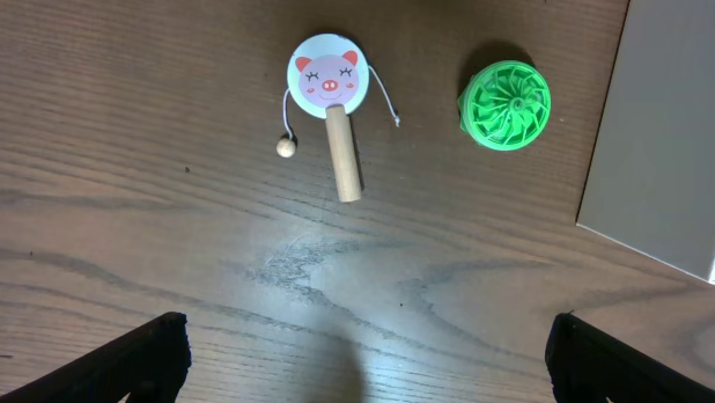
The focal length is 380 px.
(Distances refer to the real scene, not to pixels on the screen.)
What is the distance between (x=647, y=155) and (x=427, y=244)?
0.139 metres

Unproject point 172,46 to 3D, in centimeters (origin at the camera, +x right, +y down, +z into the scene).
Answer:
(-11.5, -9.6, 23.3)

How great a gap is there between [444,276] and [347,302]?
0.071 meters

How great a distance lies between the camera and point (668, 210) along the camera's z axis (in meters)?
0.193

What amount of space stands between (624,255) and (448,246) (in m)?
0.127

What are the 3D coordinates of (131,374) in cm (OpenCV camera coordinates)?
(-4.5, 3.4, 7.4)

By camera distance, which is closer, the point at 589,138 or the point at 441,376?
the point at 589,138

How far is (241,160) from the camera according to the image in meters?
0.247

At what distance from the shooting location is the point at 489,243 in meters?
0.260

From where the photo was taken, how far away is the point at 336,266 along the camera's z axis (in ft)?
0.860

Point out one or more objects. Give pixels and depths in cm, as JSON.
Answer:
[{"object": "pig-faced rattle drum", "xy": [327, 78], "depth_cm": 22.7}]

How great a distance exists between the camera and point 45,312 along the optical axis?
266 millimetres

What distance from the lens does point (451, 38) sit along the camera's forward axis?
0.766 ft

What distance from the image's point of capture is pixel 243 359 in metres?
0.275

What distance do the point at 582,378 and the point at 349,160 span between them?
176mm

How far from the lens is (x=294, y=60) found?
0.226 meters

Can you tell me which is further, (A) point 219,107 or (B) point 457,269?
(B) point 457,269

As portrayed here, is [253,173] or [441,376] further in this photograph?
[441,376]
